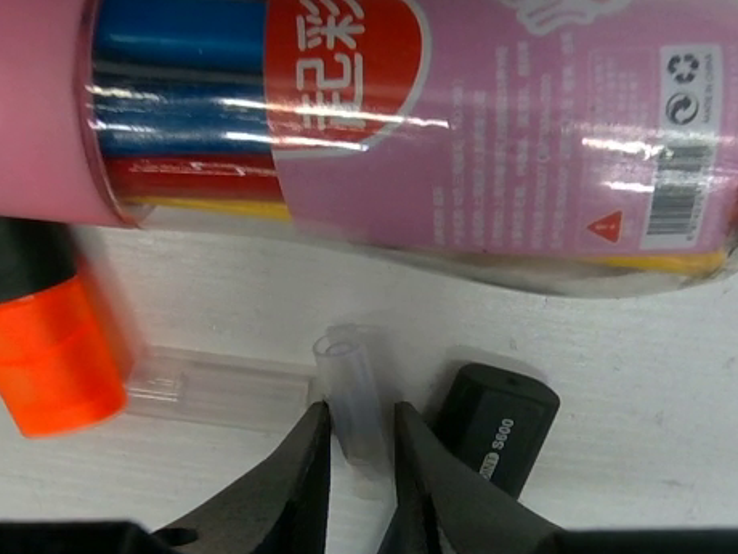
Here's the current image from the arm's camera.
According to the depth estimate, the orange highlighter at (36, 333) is 12.5 cm from the camera.
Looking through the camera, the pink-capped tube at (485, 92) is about 8.0 cm away.
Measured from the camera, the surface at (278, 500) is 8.7 cm away.
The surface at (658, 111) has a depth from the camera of 7.8 cm.
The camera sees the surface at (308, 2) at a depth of 8.3 cm.
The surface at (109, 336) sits 14.3 cm from the camera.
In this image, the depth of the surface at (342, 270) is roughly 13.5 cm.
